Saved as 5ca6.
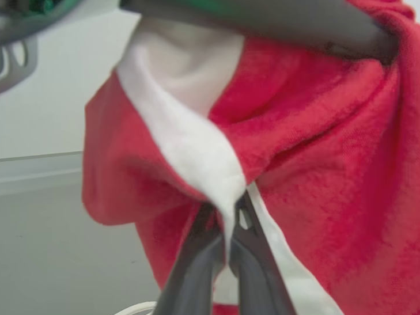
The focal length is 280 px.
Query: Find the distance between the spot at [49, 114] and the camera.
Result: The spot at [49, 114] appears at a camera distance of 57.9 centimetres.
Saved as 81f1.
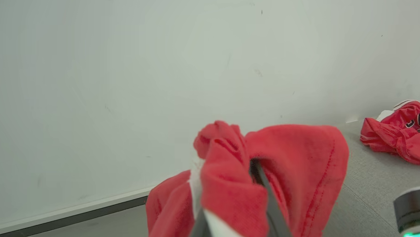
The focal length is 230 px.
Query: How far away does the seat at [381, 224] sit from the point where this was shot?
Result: In camera coordinates, the seat at [381, 224] has a depth of 37.5 centimetres.
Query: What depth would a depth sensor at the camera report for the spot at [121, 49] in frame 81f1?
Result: The image puts the spot at [121, 49] in frame 81f1 at a depth of 55.0 centimetres.
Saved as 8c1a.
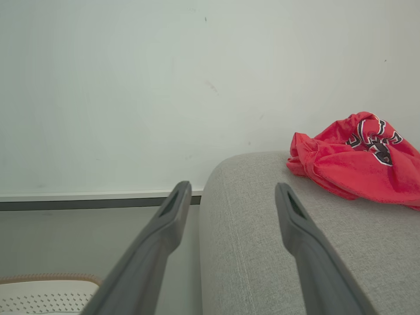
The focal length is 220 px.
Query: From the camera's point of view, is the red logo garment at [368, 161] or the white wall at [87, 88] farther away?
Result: Of the white wall at [87, 88] and the red logo garment at [368, 161], the one sitting further away is the white wall.
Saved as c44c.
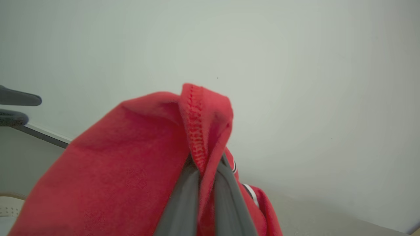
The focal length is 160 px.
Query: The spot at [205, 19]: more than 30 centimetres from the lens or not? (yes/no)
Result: Yes
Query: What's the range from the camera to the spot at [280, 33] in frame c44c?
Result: The scene depth at the spot at [280, 33] in frame c44c is 54.5 centimetres.
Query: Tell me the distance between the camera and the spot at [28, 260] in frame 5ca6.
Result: The camera's distance to the spot at [28, 260] in frame 5ca6 comes out to 51.8 centimetres.
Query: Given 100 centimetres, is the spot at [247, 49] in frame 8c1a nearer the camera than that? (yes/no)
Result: Yes
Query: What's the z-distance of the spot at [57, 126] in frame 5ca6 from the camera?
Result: The depth of the spot at [57, 126] in frame 5ca6 is 59.6 centimetres.
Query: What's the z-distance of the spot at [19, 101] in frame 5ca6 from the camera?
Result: The spot at [19, 101] in frame 5ca6 is at a depth of 54.8 centimetres.
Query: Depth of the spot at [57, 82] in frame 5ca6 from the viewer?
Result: The spot at [57, 82] in frame 5ca6 is at a depth of 56.1 centimetres.
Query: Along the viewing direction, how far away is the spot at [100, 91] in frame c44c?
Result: Measured from the camera, the spot at [100, 91] in frame c44c is 68.4 centimetres away.
